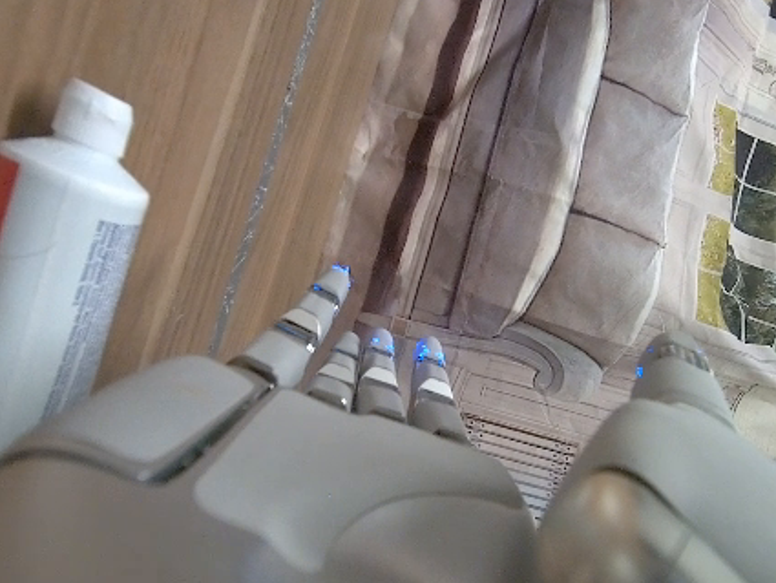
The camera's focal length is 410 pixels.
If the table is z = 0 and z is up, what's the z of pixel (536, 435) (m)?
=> Its height is 0.376 m.
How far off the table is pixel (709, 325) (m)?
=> Its height is 0.546 m.
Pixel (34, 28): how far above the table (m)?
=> Its height is 0.000 m.
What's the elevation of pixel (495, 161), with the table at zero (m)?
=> Its height is 0.197 m.
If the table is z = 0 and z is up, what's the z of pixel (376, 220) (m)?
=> Its height is 0.062 m.
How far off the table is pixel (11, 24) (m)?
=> Its height is 0.000 m.
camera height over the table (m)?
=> It's 0.128 m up.
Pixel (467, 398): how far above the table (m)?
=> Its height is 0.261 m.
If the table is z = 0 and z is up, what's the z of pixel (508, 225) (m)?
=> It's 0.236 m up.
